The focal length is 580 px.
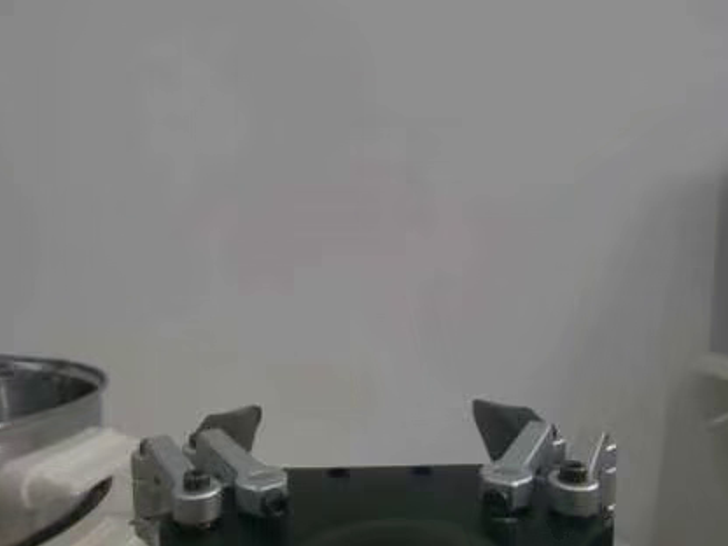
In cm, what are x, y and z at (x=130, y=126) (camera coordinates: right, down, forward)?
(-26.2, -16.3, 64.4)

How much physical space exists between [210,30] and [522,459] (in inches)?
24.18

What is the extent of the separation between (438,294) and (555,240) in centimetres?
14.8

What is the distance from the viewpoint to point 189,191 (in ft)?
2.111

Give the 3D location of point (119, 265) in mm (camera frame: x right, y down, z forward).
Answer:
(-277, -9, 649)

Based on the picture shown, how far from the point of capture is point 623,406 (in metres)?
0.671

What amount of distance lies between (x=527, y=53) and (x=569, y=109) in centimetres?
7.8

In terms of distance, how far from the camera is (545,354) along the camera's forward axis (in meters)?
0.666

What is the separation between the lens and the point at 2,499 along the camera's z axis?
0.288 m

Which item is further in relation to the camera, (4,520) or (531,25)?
(531,25)

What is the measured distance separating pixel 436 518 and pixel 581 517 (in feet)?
0.125

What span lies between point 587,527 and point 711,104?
67.2 centimetres

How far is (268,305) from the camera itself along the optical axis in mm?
644

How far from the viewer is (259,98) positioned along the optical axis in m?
0.642

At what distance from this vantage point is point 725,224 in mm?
670

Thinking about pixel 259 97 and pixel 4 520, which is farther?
pixel 259 97

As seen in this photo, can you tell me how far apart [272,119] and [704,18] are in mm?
500

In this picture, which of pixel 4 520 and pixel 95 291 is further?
pixel 95 291

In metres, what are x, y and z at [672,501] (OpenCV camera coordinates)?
(0.365, 0.270, 0.673)

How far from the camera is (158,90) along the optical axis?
642 mm

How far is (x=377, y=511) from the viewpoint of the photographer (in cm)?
14.7
